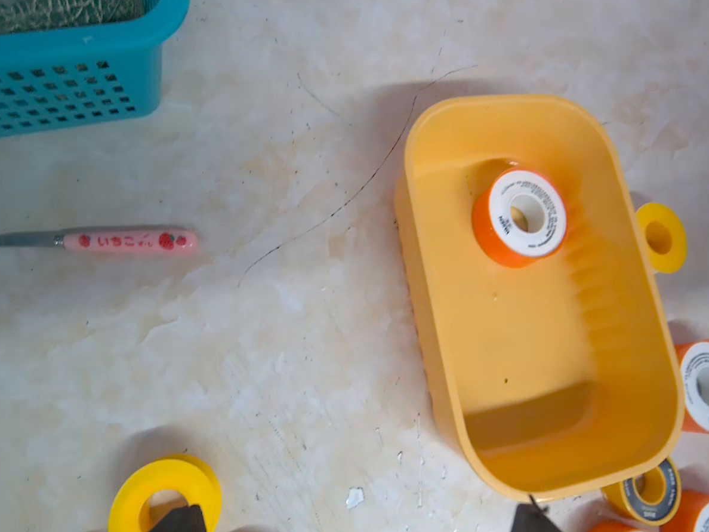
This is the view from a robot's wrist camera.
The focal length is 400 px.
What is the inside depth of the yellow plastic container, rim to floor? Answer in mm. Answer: approximately 61 mm
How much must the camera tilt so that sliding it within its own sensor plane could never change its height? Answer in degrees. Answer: approximately 21°
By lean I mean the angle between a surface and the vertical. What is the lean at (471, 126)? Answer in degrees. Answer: approximately 5°
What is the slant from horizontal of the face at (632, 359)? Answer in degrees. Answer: approximately 85°
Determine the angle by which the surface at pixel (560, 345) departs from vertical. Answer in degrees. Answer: approximately 89°
